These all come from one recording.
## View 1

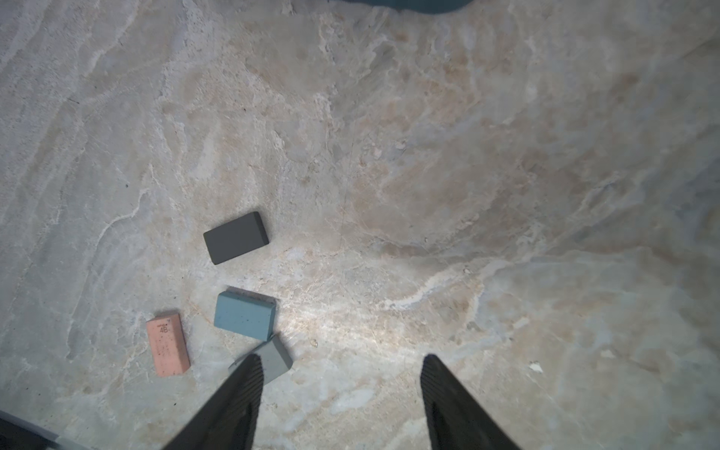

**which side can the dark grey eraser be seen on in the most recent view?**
left

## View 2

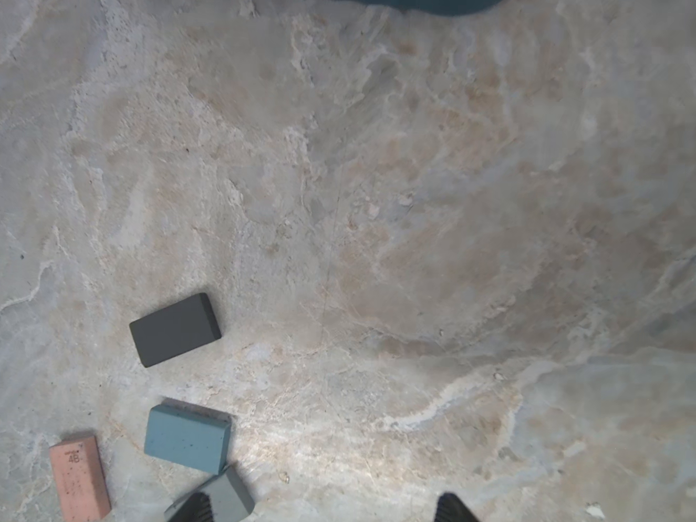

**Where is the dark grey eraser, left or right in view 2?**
left

